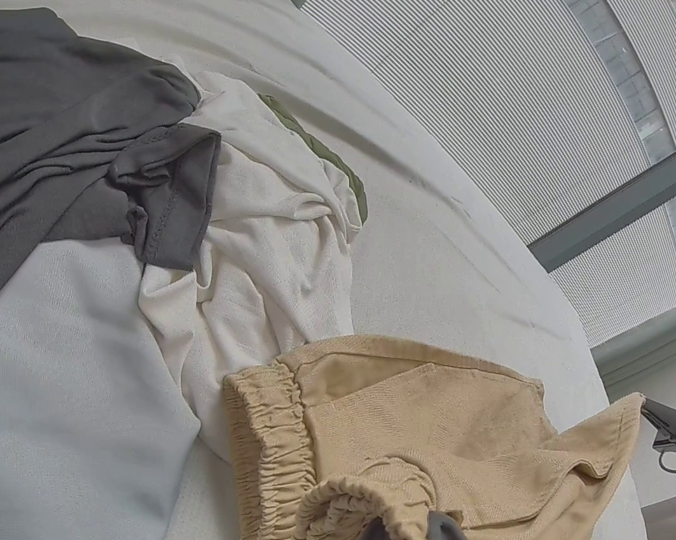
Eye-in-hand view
Q: At what distance from the camera does pixel column 191, row 215 appear?
A. 16.6 cm
B. 11.2 cm
C. 7.5 cm
D. 24.8 cm
A: A. 16.6 cm
Q: Pixel column 203, row 288 farther than pixel column 160, row 460 by?
A. 0.8 cm
B. 2.3 cm
C. 4.0 cm
D. 1.3 cm
A: C. 4.0 cm
Q: What's the depth to pixel column 276, row 269?
A. 9.3 cm
B. 2.6 cm
C. 5.0 cm
D. 17.4 cm
A: D. 17.4 cm
Q: For this image, is pixel column 131, row 186 less than 9 cm away from the camera?
A. Yes
B. No
A: B. No
